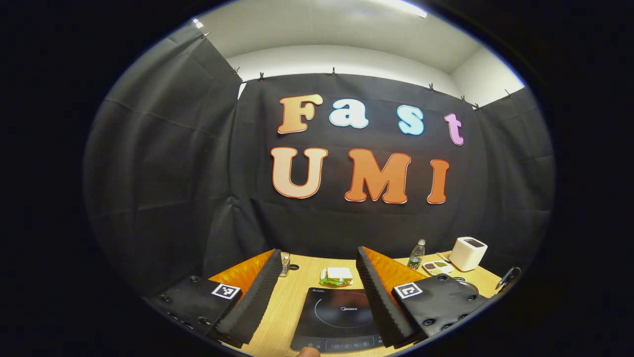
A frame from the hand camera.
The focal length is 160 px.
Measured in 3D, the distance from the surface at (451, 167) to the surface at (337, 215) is 0.803 metres.
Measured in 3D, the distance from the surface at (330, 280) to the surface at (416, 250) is 0.371 metres.
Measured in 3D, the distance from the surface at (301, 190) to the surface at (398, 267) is 0.735 metres.
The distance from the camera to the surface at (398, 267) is 0.092 metres.
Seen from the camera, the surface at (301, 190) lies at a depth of 0.813 metres.
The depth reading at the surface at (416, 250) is 0.498 metres.
